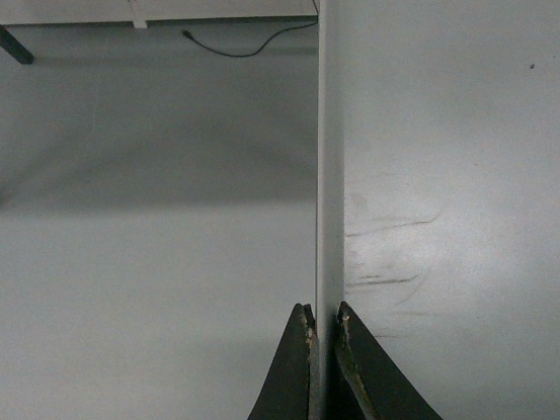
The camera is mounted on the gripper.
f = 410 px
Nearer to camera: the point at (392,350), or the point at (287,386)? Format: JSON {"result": "point at (287,386)"}
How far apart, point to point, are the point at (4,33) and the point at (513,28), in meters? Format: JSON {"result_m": 1.405}
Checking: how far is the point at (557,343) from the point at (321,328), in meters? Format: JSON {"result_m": 0.066}
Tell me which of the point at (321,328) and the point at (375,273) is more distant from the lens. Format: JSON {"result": "point at (375,273)"}
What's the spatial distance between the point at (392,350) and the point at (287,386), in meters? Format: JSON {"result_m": 0.041}
